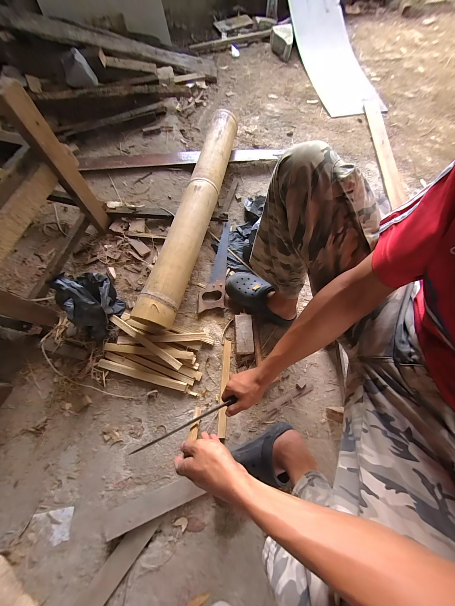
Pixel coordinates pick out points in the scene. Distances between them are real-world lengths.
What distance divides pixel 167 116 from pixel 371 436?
140.2 cm

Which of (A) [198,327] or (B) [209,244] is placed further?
(B) [209,244]

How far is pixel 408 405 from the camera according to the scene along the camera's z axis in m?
0.325

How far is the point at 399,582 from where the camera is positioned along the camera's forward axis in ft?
0.607

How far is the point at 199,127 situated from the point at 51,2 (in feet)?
2.711

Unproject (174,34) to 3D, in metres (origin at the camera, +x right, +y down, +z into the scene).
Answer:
(-0.312, -1.581, 1.219)

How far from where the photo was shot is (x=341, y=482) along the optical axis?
0.315m

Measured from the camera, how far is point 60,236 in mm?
796

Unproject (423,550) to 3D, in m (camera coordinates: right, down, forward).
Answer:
(0.192, 0.243, 0.203)

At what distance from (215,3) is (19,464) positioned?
7.593ft

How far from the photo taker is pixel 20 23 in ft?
2.917

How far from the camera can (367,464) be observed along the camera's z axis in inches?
11.65

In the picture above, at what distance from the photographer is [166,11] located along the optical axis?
3.677 feet

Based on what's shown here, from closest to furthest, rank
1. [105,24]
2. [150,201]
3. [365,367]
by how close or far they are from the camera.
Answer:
[365,367]
[150,201]
[105,24]

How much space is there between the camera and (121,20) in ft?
3.291

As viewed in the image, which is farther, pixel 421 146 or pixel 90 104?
pixel 421 146

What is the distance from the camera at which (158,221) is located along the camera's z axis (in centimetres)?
82.7

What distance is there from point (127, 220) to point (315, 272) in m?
0.740

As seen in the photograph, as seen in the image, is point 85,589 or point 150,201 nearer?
point 85,589

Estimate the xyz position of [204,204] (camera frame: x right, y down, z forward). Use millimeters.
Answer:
(-78, -335, 707)

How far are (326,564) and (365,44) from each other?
2839 mm

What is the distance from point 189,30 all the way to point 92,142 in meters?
0.967

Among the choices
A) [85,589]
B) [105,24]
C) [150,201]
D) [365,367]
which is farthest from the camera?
[105,24]
